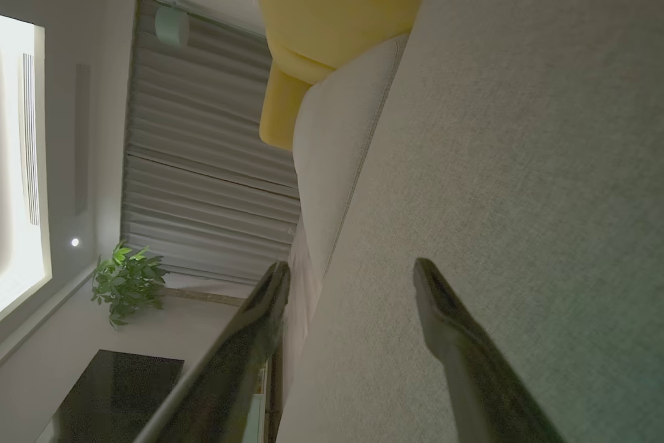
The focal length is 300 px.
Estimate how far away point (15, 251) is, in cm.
247.1
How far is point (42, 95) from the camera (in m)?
2.312
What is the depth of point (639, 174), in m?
0.103
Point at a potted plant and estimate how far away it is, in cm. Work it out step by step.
Position in the image: (129, 282)
Edges: (113, 250), (139, 309)
Span in the image = sqrt((139 - 113)**2 + (309 - 250)**2) = 64 px
Real span ~ 68.2 cm
Distance = focal length * real span / span in the image = 300 * 68.2 / 64 = 319.7 cm
